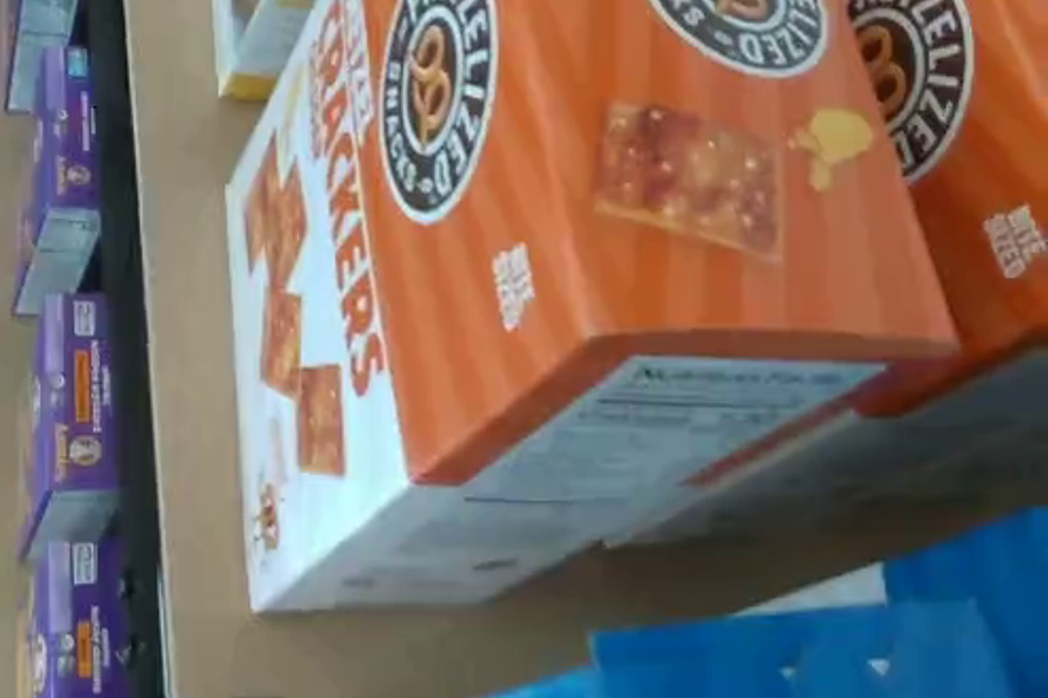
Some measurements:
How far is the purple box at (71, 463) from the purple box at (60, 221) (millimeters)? 190 millimeters.
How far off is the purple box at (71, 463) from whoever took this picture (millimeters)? 823 millimeters.
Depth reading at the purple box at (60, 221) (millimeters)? 927 millimeters.
